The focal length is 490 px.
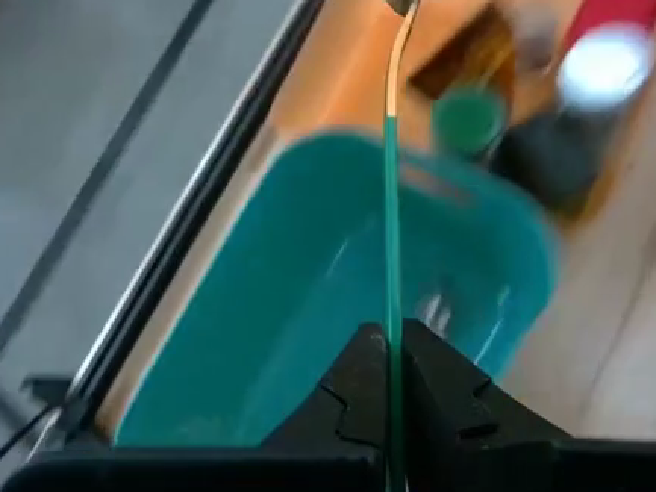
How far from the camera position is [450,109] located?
304 mm

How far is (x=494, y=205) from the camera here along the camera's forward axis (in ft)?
0.931

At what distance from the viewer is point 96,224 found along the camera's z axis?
1.702 meters

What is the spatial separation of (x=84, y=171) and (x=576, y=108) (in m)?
1.835

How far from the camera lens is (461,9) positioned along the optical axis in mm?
443

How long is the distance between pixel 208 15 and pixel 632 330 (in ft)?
6.053

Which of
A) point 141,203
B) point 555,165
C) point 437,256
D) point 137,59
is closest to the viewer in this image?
point 555,165

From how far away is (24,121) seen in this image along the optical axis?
1980mm

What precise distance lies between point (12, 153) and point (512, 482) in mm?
2316

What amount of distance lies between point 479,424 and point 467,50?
0.315 metres

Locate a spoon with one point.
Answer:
(390,206)

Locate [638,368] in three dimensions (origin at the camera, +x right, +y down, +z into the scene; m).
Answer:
(0.212, 0.084, 0.327)

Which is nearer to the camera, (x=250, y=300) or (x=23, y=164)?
(x=250, y=300)

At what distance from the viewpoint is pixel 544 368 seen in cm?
34.6

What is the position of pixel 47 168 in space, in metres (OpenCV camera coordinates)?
(-1.053, -0.290, 1.859)

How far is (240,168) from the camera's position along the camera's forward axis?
1.562 feet

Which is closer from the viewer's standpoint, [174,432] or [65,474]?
[65,474]

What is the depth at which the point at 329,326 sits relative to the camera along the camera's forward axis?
0.404 m
